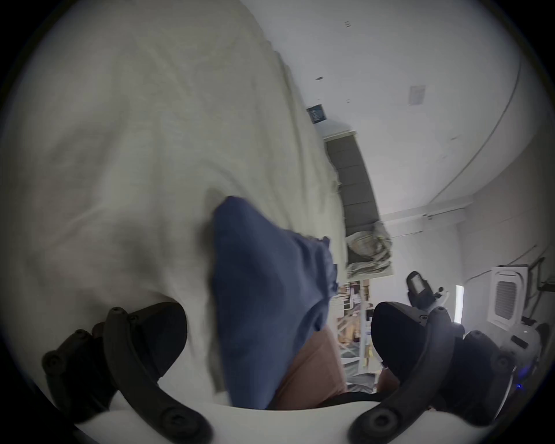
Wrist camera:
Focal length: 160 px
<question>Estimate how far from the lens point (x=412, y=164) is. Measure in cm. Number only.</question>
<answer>173.9</answer>
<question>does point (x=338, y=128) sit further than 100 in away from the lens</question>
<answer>nope</answer>
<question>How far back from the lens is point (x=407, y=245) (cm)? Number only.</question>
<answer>424.5</answer>
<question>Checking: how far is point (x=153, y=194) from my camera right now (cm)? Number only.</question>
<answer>7.6</answer>
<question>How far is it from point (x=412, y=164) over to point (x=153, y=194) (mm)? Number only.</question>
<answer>2712</answer>
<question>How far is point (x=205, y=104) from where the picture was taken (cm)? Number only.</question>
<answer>11.9</answer>
